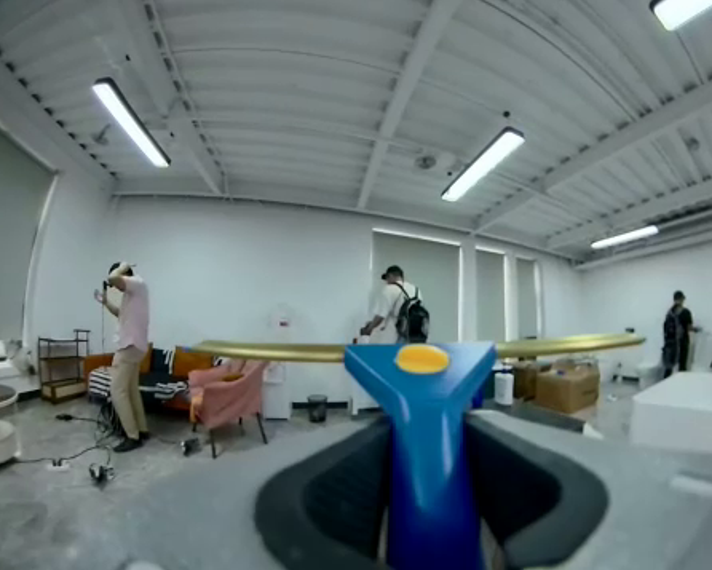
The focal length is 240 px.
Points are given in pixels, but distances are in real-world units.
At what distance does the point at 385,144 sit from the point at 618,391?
192.49 inches

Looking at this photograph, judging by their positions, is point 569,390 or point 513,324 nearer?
point 569,390

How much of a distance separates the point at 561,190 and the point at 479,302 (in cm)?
218.9

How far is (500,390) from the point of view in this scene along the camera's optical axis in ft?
3.047

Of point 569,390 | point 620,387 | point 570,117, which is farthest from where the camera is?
point 620,387

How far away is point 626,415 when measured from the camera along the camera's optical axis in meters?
1.451

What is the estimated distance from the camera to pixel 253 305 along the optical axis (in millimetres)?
3108

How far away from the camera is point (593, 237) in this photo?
3.139m

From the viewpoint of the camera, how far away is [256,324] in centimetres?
307.5

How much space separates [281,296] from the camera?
10.438 ft

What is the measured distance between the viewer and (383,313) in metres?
2.411

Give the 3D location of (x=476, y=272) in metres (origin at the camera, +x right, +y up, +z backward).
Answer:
(2.062, 0.243, -3.809)

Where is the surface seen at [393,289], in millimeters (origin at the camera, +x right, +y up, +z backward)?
(375, -47, -2426)

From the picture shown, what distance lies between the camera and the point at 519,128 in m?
1.620

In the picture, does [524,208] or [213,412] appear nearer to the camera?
[213,412]

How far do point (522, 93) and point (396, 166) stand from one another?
1510 millimetres

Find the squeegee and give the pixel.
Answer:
(425, 435)

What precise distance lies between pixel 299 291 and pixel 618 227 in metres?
4.825
